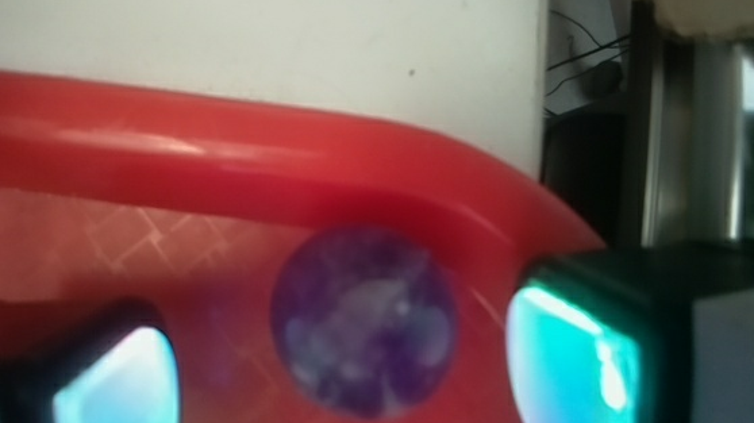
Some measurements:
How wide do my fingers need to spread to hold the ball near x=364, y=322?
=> About 2.6 cm across.
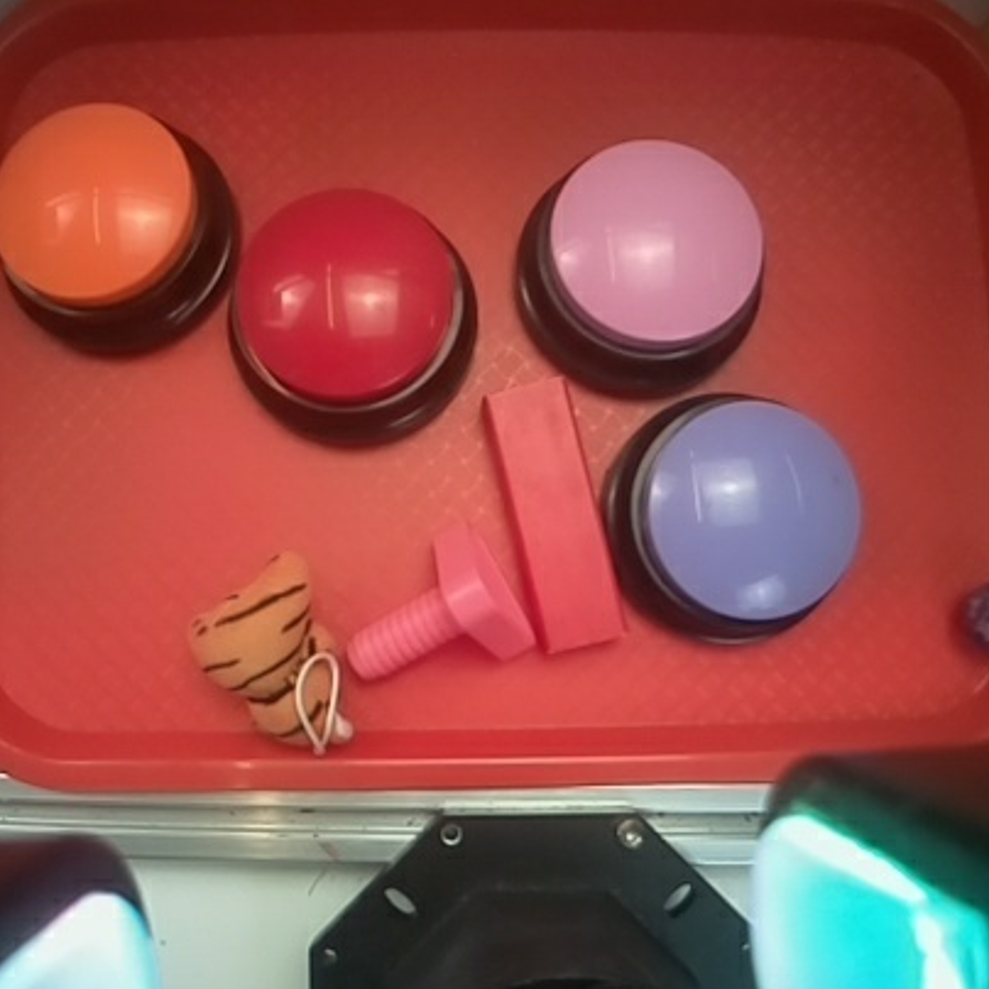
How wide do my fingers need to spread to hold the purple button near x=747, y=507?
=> About 7.6 cm across.
